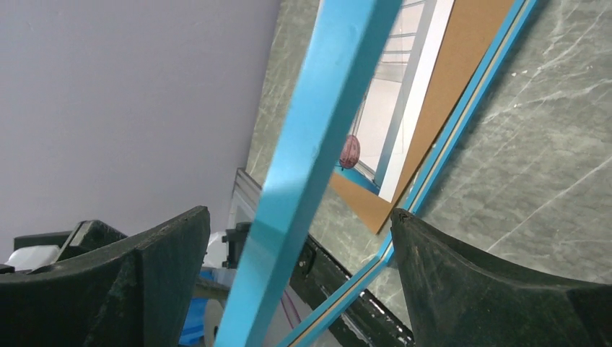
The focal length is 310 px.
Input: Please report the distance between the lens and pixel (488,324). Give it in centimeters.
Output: About 6cm.
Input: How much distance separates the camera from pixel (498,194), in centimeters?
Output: About 36cm.
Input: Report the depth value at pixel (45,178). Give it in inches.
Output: About 25in.
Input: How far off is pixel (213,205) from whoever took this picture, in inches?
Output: About 35in.
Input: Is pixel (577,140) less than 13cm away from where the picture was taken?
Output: No.
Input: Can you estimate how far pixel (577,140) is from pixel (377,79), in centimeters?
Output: About 28cm.
